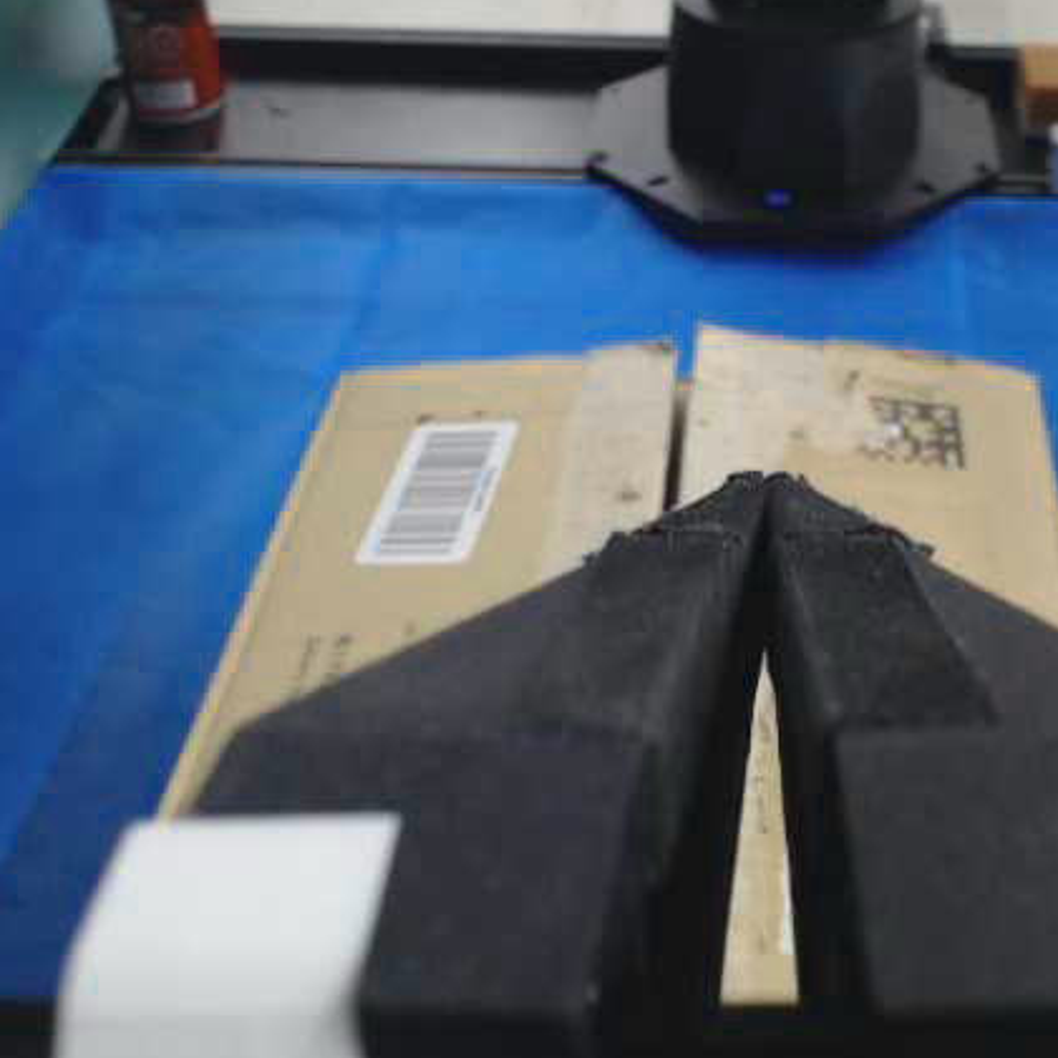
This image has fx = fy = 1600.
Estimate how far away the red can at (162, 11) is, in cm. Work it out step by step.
True size ≈ 4.6 cm
Opposite edges: (116, 23), (204, 1)
Apparent size = √((204 - 116)² + (23 - 1)²) = 91 px
Distance from the camera = focal length · true size / apparent size = 1600 · 4.6 / 91 = 80.9 cm
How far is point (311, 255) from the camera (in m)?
0.76
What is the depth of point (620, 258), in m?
0.76
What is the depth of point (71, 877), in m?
0.47
